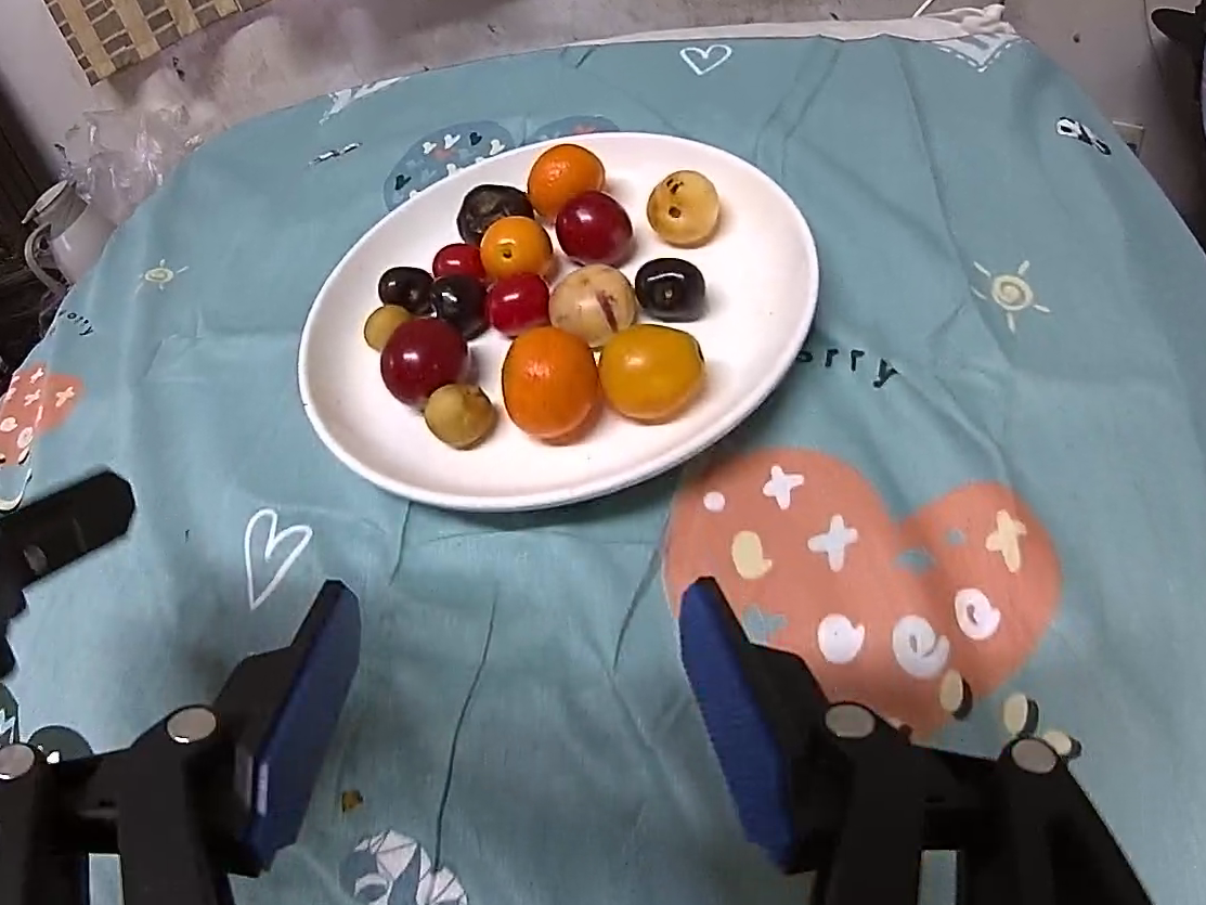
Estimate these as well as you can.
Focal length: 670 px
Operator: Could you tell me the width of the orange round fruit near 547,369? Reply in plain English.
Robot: The true width of the orange round fruit near 547,369 is 1.5 inches.
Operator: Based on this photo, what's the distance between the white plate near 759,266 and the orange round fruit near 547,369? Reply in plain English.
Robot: The distance separating the white plate near 759,266 and the orange round fruit near 547,369 is roughly 4.8 inches.
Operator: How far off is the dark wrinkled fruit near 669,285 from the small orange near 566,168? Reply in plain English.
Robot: The estimated distance from the dark wrinkled fruit near 669,285 to the small orange near 566,168 is 4.1 inches.
